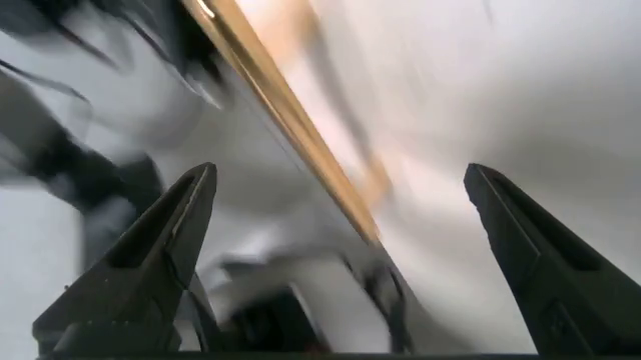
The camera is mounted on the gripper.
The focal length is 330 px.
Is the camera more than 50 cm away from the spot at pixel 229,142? Yes.
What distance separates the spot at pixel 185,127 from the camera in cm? 74.7 cm.
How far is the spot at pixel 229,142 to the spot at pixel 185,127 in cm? 10.4 cm.
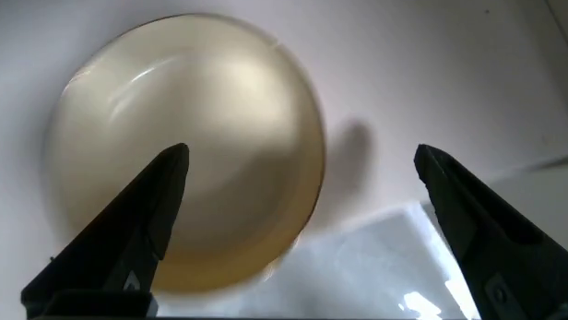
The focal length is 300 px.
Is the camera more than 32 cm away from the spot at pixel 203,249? No.
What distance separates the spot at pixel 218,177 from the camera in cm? 17.9 cm.
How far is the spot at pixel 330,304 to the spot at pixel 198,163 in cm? 49.4 cm.
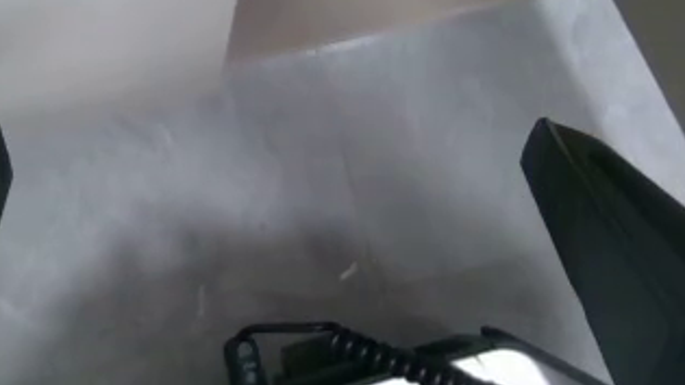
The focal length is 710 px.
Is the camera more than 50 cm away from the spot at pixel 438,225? Yes.
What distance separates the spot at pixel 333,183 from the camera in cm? 76.8 cm.
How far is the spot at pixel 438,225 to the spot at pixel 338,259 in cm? 11.6 cm.
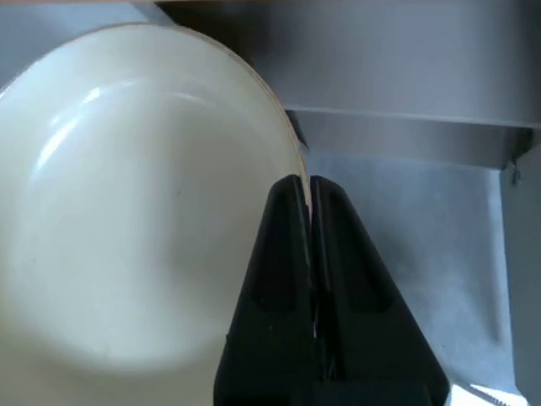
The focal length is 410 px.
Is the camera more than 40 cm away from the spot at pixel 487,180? Yes.
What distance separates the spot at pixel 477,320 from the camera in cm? 88.2 cm.
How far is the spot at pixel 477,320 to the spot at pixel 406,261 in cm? 19.3 cm.
